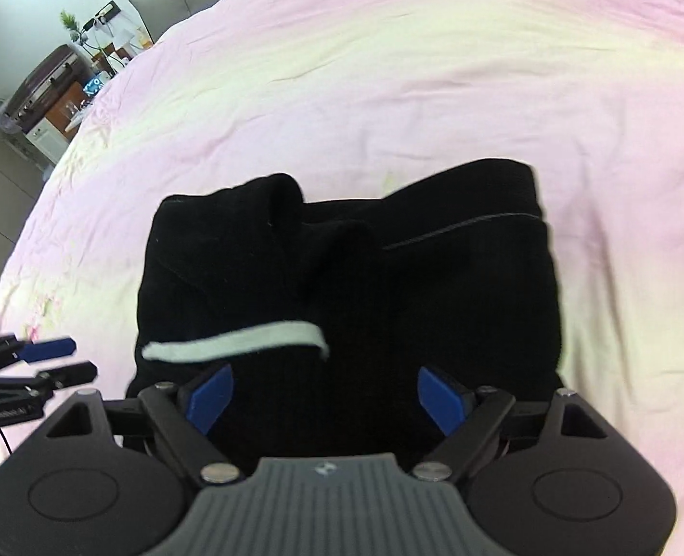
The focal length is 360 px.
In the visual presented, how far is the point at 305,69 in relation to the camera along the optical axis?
1.656ft

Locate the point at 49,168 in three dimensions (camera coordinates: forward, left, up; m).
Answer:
(2.024, 2.277, 0.875)

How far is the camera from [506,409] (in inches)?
3.12

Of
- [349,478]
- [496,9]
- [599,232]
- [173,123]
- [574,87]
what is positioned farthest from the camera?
[173,123]

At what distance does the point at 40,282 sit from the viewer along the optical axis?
0.56 meters

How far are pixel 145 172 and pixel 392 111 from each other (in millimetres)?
448

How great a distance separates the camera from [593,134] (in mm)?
283

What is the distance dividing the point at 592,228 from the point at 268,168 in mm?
366

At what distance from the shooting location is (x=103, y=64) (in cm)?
138.4

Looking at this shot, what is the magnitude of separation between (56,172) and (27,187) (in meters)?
2.33

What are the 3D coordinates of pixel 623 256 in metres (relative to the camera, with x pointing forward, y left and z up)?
(0.226, -0.229, 0.018)

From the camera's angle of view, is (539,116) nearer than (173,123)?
Yes

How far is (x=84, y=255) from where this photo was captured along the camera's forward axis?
0.52m

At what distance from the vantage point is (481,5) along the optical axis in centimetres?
41.1

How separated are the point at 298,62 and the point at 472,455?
61.3cm

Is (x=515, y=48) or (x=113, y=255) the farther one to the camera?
(x=113, y=255)

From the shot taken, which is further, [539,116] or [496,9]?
[496,9]

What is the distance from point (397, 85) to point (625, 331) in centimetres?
37.5

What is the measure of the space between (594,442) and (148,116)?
35.59 inches

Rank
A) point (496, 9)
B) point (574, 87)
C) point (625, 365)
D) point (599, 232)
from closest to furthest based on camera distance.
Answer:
point (625, 365), point (599, 232), point (574, 87), point (496, 9)

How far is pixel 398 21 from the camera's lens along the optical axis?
0.46 meters

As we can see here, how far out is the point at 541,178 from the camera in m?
0.29

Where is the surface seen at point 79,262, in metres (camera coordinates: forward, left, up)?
(0.516, 0.466, 0.029)
